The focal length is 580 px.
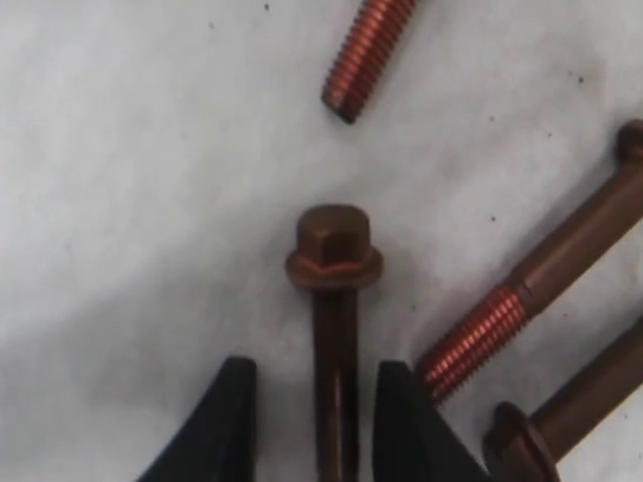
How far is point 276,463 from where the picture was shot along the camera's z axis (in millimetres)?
125

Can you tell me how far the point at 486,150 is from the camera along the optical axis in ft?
0.38

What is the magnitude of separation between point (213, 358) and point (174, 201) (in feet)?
0.11

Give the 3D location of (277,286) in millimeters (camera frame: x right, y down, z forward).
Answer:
(-9, 9, 116)

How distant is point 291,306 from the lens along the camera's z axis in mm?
117

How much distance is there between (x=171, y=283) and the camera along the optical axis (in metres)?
0.11

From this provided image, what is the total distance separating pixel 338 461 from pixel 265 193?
54 millimetres

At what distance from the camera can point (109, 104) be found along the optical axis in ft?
0.33

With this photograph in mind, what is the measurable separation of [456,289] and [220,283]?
1.94 inches

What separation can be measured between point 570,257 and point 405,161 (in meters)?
0.04

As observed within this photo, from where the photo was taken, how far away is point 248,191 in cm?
10.9

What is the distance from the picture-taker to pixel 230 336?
0.382 ft

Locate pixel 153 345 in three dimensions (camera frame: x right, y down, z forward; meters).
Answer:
(-0.032, 0.020, 0.113)

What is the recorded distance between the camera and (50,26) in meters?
0.10
